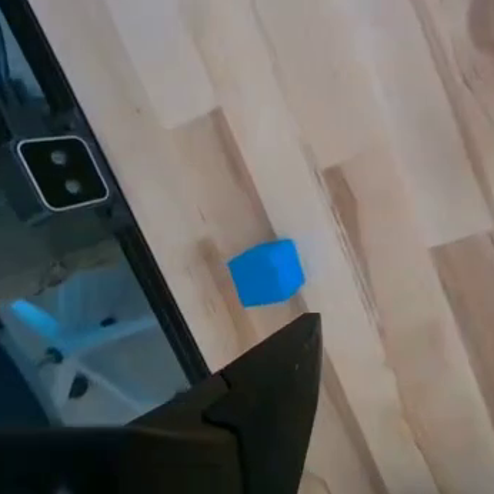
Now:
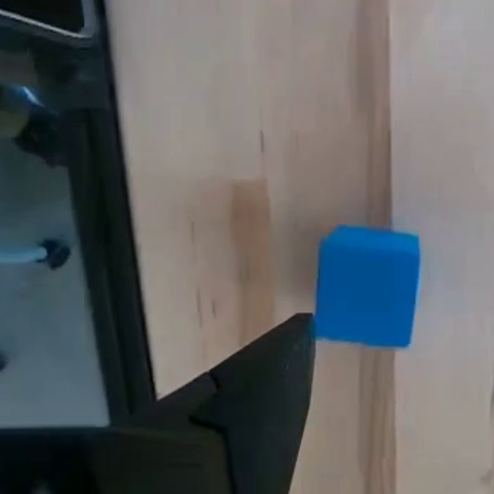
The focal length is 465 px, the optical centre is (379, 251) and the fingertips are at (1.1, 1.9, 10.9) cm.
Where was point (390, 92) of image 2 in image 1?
[247, 167]
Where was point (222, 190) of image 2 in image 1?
[193, 247]
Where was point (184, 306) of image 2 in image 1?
[199, 310]
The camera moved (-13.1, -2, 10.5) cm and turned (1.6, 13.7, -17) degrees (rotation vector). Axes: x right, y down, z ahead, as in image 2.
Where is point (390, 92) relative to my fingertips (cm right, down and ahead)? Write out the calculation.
In image 1: (247, 167)
Lens distortion: small
Corrected for the turn = (247, 167) rotated by (-1.6, -13.7, 17) degrees = (151, 117)
Shift in x = 151 - 390 = -239 px
Pixels from centre = 151 - 379 = -228 px
Depth = (focal length * move right - pixels from centre * move ahead) / shift = (465 * (-13.1) - (-228) * 10.5) / (-239) = (-6091.5 - (-2394)) / (-239) = -3697.5 / (-239) = 15.5 cm
Right of the camera = (x - centre x) * depth / focal length = (390 - 379) * 15.5 / 465 = 0.4 cm
Down from the camera = (y - centre y) * depth / focal length = (92 - 251) * 15.5 / 465 = -5.3 cm
Offset = (right, down, depth) - fingertips = (0.4, -5.3, 15.5) - (1.1, 1.9, 10.9) = (-0.7, -7.2, 4.6) cm
Between the fingers? no
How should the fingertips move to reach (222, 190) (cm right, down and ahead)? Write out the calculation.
In image 1: (193, 247)
Lens distortion: small
Corrected for the turn = (193, 247) rotated by (-1.6, -13.7, 17) degrees = (59, 181)
Shift in x = 59 - 222 = -163 px
Pixels from centre = 59 - 379 = -320 px
Depth = (focal length * move right - pixels from centre * move ahead) / shift = (465 * (-13.1) - (-320) * 10.5) / (-163) = (-6091.5 - (-3360)) / (-163) = -2731.5 / (-163) = 16.8 cm
Right of the camera = (x - centre x) * depth / focal length = (222 - 379) * 16.8 / 465 = -5.7 cm
Down from the camera = (y - centre y) * depth / focal length = (190 - 251) * 16.8 / 465 = -2.2 cm
Offset = (right, down, depth) - fingertips = (-5.7, -2.2, 16.8) - (1.1, 1.9, 10.9) = (-6.8, -4.1, 5.9) cm
Between the fingers? no
